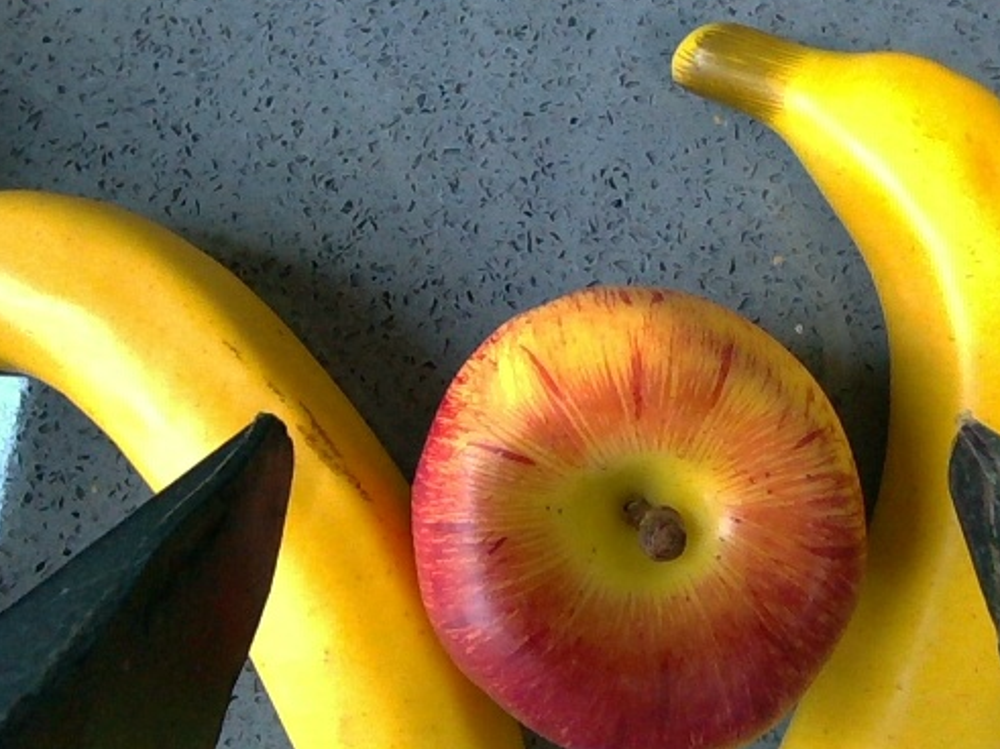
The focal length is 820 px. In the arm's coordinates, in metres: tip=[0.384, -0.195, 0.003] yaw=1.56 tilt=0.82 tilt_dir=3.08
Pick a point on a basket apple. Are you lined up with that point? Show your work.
Basket apple: at (642, 511)
Where the gripper would land, going straight down: (594, 451)
Gap right in the picture ≈ 0.008 m
Gap up in the picture ≈ -0.008 m
Picture right, in the arm's axes = (cos(yaw), sin(yaw)) = (cos(1.56), sin(1.56)) = (0.011, 1.000)
Picture up, in the arm's axes = (-sin(yaw), cos(yaw)) = (-1.000, 0.011)
Move = gap right × picture right + gap up × picture up = 0.008 × (0.011, 1.000) + (-0.008) × (-1.000, 0.011) = (0.008, 0.008) m
New position = tip + move = (0.384, -0.195) + (0.008, 0.008) = (0.392, -0.187) m
Distance to move = √(0.008² + 0.008²) = 0.011 m
Lined up (within 0.02 m)? 0.011 < 0.02, so yes
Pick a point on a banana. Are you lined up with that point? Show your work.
Banana: at (968, 222)
Where the gripper would land, going straight down: (594, 451)
Gap right in the picture ≈ 0.075 m
Gap up in the picture ≈ 0.046 m
Picture right, in the arm's axes = (cos(yaw), sin(yaw)) = (cos(1.56), sin(1.56)) = (0.011, 1.000)
Picture up, in the arm's axes = (-sin(yaw), cos(yaw)) = (-1.000, 0.011)
Move = gap right × picture right + gap up × picture up = 0.075 × (0.011, 1.000) + 0.046 × (-1.000, 0.011) = (-0.045, 0.076) m
New position = tip + move = (0.384, -0.195) + (-0.045, 0.076) = (0.339, -0.119) m
Distance to move = √((-0.045)² + 0.076²) = 0.088 m
Lined up (within 0.02 m)? 0.088 ≥ 0.02, so no
